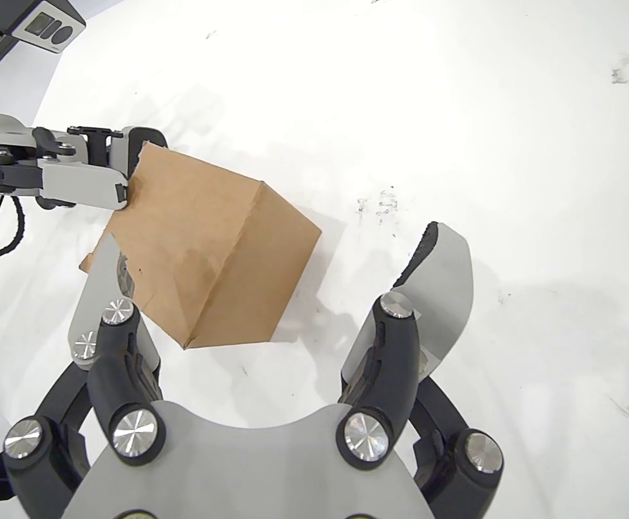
Q: Say how far the spot at 171,183 is from the carton at 218,253.
Options: 8.7 centimeters | 4.8 centimeters
A: 4.8 centimeters
Q: Where along the depth axis is the carton at 218,253, counting from the camera?
Options: 12.2 centimeters | 25.9 centimeters | 17.8 centimeters
A: 12.2 centimeters
Q: Would the spot at 131,376 be more than 10 centimeters from the camera in this shot?
Options: Yes | No
A: No
Q: How distant is the spot at 272,313 from the spot at 268,334?
A: 1.7 centimeters
Q: how far is the spot at 131,376 from the spot at 249,131 in real life
Options: 21.4 centimeters | 7.2 centimeters | 12.4 centimeters
A: 21.4 centimeters
Q: depth from camera for the spot at 249,131
Options: 23.8 centimeters | 49.8 centimeters | 104.1 centimeters
A: 23.8 centimeters
Q: How far off is the spot at 272,313 from whoever took this picture?
Options: 3.9 centimeters | 18.4 centimeters | 6.6 centimeters | 11.0 centimeters
A: 18.4 centimeters
Q: Tell me if the spot at 171,183 is nearer to the camera than 6 centimeters.
Options: Yes | No
A: No
